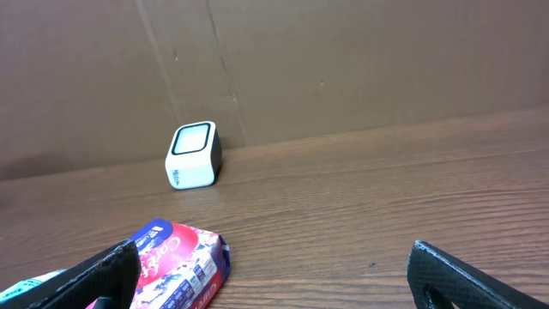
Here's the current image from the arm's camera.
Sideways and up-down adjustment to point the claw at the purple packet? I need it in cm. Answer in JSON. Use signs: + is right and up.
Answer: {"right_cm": -9.7, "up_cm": -14.5}
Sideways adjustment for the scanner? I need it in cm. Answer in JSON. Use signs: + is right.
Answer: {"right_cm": -14.6}
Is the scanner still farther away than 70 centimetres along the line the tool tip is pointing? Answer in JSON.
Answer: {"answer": false}
